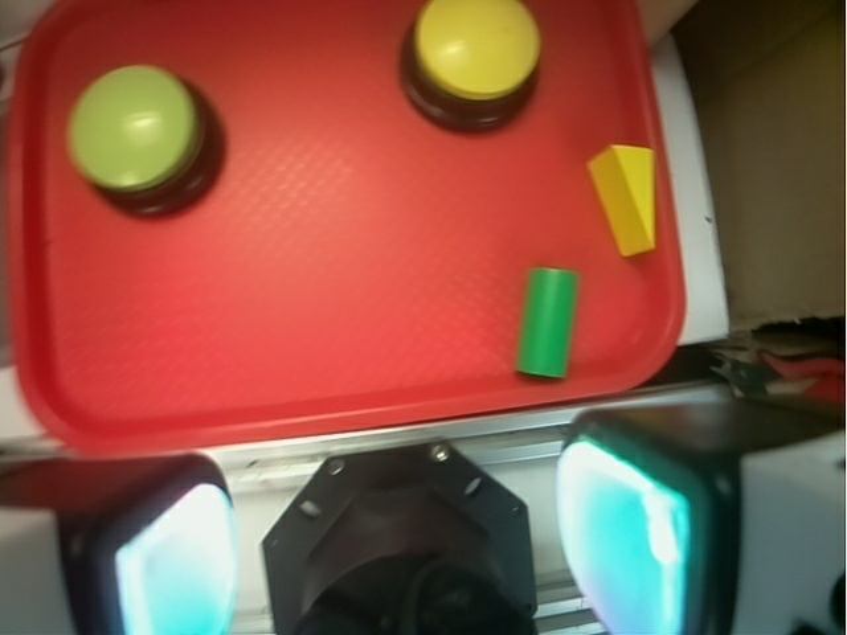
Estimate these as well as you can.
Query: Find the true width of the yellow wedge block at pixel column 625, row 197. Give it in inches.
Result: Best guess: 1.3 in.
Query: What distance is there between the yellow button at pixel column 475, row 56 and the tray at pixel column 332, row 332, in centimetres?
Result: roughly 18.7 cm
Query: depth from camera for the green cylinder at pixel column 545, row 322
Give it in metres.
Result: The depth is 0.258 m.
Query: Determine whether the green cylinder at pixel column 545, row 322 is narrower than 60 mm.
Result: Yes.
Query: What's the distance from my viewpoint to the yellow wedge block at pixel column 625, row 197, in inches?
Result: It's about 10.5 in away.
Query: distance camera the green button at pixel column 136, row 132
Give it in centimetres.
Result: It's about 23.8 cm away.
